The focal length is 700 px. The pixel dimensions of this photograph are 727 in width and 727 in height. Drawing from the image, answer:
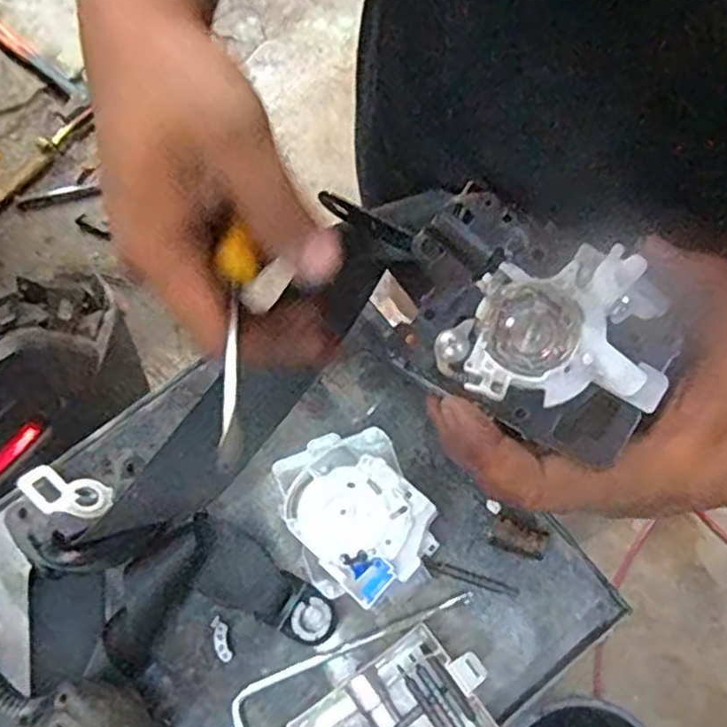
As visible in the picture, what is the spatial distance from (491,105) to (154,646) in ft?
1.300

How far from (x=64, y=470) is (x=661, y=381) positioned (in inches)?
15.35

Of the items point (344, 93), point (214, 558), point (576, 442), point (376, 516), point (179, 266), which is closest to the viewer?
point (576, 442)

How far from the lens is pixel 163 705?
1.481 ft

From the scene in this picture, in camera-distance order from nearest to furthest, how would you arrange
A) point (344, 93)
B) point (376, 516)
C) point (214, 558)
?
point (376, 516) → point (214, 558) → point (344, 93)

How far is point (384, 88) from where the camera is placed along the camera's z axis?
41.1cm

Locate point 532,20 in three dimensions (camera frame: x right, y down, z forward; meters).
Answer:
(0.092, -0.182, 0.389)

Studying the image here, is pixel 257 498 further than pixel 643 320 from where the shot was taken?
Yes

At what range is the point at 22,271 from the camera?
155.0cm

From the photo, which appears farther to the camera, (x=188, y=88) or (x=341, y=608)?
(x=341, y=608)

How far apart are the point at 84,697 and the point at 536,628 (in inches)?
11.07

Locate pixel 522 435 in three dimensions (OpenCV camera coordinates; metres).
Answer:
(0.061, 0.028, 0.263)

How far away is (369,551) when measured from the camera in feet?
1.367

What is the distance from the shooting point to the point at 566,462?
0.257 meters

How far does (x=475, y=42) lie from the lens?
0.396 m

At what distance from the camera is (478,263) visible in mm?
285

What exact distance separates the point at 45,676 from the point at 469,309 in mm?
377

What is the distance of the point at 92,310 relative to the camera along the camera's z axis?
1.196 m

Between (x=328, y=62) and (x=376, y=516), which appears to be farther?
(x=328, y=62)

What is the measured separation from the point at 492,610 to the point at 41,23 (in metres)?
1.752

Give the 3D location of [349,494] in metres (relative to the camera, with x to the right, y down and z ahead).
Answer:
(-0.008, 0.082, 0.429)

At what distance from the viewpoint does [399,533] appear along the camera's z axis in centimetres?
41.9

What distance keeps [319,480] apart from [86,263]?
1.180m
